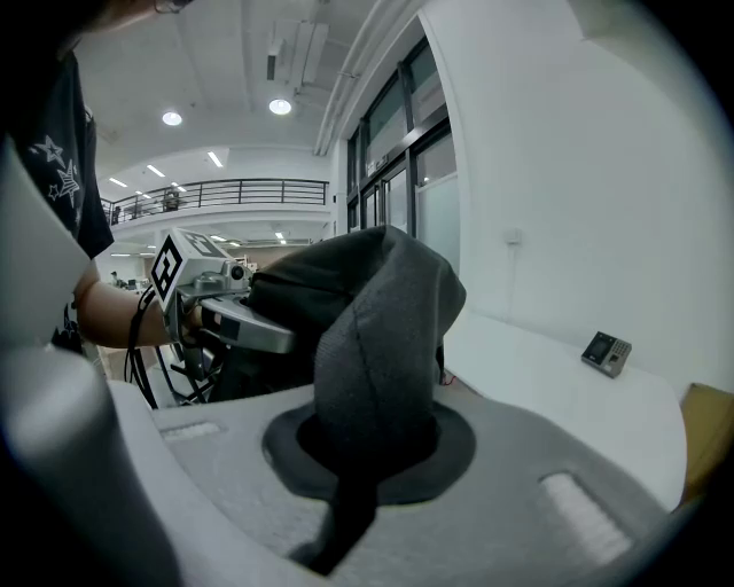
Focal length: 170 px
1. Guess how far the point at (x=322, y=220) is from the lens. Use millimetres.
5042
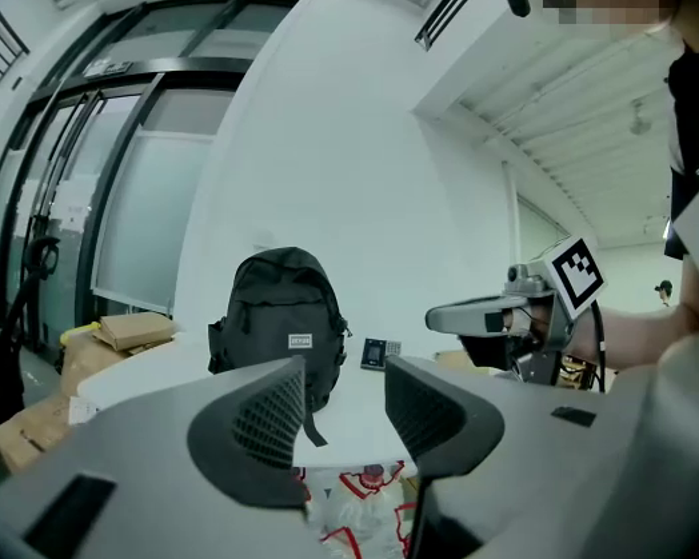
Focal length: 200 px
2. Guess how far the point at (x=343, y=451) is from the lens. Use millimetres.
379
